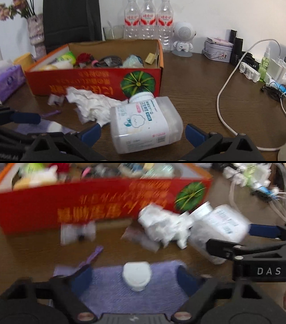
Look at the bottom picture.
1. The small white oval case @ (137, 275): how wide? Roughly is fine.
Roughly 3 cm.
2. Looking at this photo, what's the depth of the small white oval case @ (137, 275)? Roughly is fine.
Roughly 16 cm.
